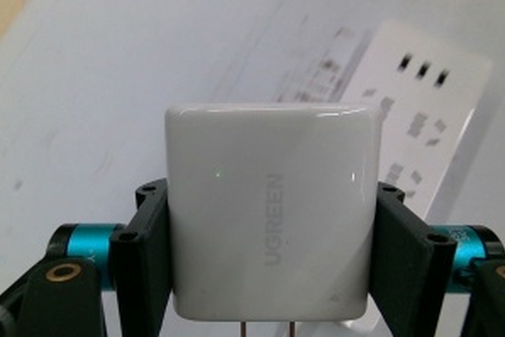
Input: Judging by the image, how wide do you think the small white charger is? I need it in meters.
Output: 0.049 meters
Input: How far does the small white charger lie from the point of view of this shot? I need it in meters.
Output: 0.083 meters
